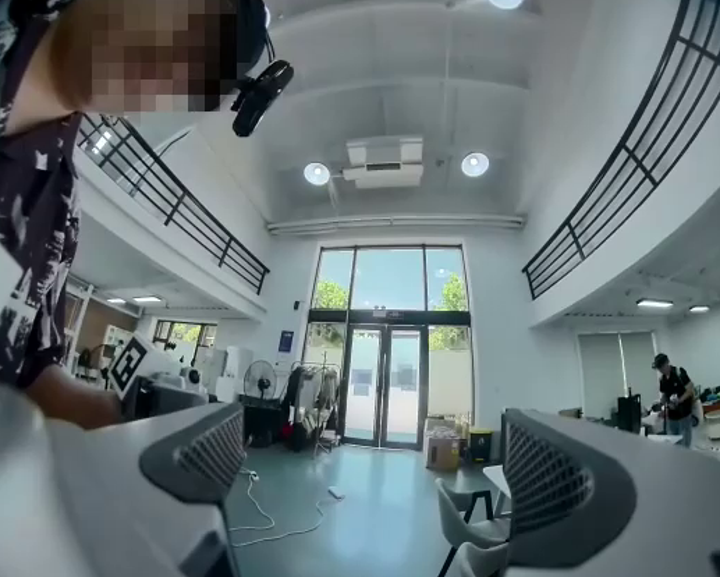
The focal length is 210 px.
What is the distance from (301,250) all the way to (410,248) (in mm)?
2884

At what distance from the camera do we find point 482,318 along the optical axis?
4.037 meters

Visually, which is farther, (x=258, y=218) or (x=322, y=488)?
(x=258, y=218)

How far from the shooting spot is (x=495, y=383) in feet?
11.233

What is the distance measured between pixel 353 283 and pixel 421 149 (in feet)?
10.875

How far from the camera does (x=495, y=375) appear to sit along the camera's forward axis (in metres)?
3.493

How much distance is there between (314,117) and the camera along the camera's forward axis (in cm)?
385.6

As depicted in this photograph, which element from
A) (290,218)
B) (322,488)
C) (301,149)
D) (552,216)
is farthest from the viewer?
(290,218)

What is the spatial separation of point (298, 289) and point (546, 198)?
5.973 m

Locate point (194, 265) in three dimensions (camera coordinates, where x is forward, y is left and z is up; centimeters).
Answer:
(325.1, 295.4, 46.9)

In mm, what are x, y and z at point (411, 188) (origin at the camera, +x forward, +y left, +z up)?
(5289, -1337, 2663)

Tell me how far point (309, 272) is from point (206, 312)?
334.4cm

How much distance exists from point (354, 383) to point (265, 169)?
18.494ft

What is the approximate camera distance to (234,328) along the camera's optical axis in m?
4.967

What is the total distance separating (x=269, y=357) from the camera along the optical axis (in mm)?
4465

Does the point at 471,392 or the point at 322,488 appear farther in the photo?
the point at 471,392

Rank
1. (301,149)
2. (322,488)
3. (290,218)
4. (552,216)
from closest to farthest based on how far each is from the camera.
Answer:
(322,488), (552,216), (301,149), (290,218)

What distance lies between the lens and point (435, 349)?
4223 mm

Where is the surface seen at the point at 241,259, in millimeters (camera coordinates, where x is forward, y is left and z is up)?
(4602, 2759, 704)

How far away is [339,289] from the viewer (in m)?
5.147

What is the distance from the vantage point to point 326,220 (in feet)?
17.350

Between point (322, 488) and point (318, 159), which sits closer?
point (322, 488)

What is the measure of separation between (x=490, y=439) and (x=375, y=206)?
5.844 m
